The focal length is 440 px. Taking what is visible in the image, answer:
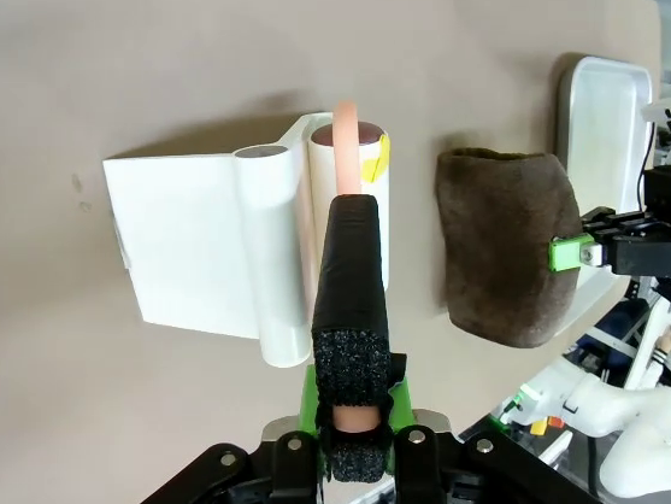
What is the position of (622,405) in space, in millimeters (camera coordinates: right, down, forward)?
(561, 298, 686)

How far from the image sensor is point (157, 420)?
0.285m

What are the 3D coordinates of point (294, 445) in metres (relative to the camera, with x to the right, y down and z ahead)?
(-0.009, 0.046, 0.097)

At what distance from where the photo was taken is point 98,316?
238 mm

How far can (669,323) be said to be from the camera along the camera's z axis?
1.808m

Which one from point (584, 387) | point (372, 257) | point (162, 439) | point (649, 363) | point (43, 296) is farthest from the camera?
point (649, 363)

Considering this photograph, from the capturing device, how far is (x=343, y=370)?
109 millimetres

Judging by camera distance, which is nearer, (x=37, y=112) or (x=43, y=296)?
(x=37, y=112)

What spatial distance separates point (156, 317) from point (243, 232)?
0.102 metres

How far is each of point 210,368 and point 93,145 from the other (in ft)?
0.564

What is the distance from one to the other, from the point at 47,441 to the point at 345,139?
282mm

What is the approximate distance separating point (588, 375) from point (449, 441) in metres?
0.846

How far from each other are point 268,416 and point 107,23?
308 mm

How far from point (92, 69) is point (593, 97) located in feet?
1.748

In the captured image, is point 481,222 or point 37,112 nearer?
point 37,112

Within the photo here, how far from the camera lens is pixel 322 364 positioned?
0.109 meters

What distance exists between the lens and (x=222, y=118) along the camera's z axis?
0.790 ft

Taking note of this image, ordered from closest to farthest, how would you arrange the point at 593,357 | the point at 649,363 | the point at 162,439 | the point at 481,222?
the point at 162,439 < the point at 481,222 < the point at 649,363 < the point at 593,357

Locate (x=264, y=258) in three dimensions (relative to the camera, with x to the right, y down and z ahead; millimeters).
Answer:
(-31, 3, 190)

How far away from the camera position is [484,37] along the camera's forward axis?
0.331 metres

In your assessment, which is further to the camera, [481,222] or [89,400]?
[481,222]

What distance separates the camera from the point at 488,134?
370mm

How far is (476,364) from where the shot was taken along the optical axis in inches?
19.52
